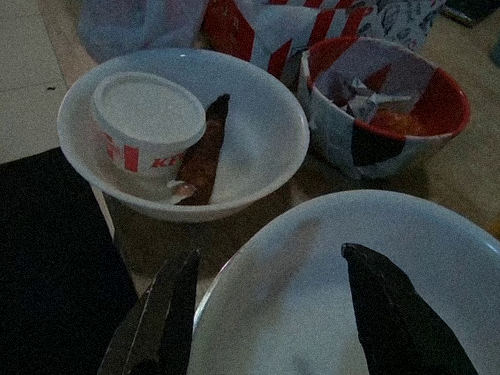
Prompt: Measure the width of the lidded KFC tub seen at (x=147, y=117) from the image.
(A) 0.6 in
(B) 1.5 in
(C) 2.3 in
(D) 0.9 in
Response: C

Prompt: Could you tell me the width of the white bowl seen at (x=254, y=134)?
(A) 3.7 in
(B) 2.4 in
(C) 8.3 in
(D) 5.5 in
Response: D

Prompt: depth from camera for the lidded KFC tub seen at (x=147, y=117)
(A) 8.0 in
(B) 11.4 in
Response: A

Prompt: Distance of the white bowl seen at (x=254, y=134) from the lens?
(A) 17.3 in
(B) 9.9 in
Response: B

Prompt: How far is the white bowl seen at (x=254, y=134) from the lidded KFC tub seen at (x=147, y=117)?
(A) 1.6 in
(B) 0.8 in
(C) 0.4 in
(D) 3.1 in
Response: D

